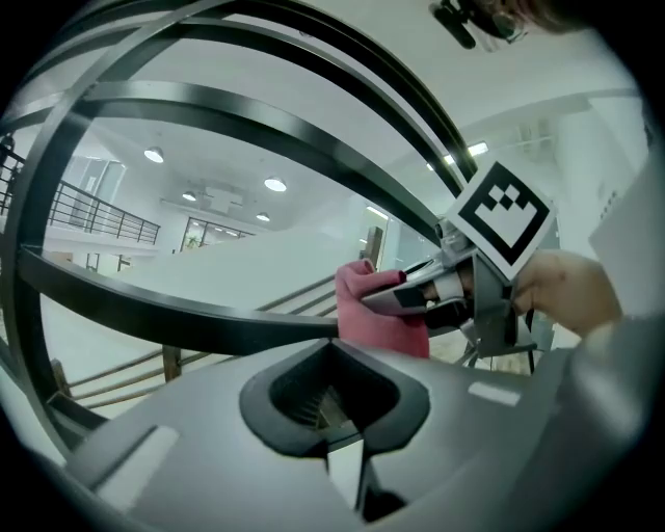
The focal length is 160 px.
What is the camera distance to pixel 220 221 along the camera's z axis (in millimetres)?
5601

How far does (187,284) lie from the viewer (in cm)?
107.2

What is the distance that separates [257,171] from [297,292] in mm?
4281

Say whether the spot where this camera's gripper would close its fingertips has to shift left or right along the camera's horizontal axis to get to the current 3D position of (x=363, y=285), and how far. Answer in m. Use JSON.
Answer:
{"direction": "right", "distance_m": 0.026}

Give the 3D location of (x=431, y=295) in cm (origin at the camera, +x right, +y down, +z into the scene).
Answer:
(8.9, 2.6, 12.3)

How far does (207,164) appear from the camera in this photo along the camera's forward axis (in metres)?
3.561

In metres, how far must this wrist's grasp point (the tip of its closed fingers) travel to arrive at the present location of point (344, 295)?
0.072

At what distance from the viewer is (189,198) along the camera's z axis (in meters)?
4.029

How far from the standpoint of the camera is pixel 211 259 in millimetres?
1175

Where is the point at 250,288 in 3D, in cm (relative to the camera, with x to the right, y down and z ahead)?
(-71.1, 20.1, 132.5)

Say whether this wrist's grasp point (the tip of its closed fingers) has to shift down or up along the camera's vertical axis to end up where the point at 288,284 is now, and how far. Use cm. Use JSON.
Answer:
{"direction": "down", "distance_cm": 12.2}

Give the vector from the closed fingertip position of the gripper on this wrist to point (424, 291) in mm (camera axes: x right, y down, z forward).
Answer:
(75, -31, 15)

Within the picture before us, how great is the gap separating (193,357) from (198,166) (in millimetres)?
5531

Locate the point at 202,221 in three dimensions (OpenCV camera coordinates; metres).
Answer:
(-5.367, -1.857, 5.434)

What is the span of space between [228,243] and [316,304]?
103.2 cm

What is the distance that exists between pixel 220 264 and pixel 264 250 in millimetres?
406

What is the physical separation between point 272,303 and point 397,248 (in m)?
3.235

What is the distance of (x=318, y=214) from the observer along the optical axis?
13.567 feet

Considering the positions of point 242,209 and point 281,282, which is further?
point 242,209

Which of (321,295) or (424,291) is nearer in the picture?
(424,291)

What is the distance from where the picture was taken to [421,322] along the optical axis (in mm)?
144

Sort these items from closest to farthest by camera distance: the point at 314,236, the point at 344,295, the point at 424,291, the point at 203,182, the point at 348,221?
the point at 424,291, the point at 344,295, the point at 314,236, the point at 348,221, the point at 203,182

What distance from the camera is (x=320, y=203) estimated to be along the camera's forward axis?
12.371ft

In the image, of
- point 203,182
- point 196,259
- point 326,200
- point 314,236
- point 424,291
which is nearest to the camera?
point 424,291

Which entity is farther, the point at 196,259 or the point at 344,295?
the point at 196,259

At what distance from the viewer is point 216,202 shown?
4380 millimetres

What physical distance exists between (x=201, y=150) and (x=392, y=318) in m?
5.520
